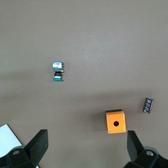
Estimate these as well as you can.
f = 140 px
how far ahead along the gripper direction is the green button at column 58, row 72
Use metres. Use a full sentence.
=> Moving straight along its axis, the tool tip reaches the level of the green button at column 58, row 72 after 0.410 metres.
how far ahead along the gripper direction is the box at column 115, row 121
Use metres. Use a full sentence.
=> Moving straight along its axis, the tool tip reaches the level of the box at column 115, row 121 after 0.374 metres.
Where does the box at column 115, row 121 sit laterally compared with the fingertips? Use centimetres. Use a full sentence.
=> To be in line with the box at column 115, row 121, the fingertips should slide 8.7 centimetres to the right.
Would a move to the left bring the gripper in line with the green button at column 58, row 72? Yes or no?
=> Yes.
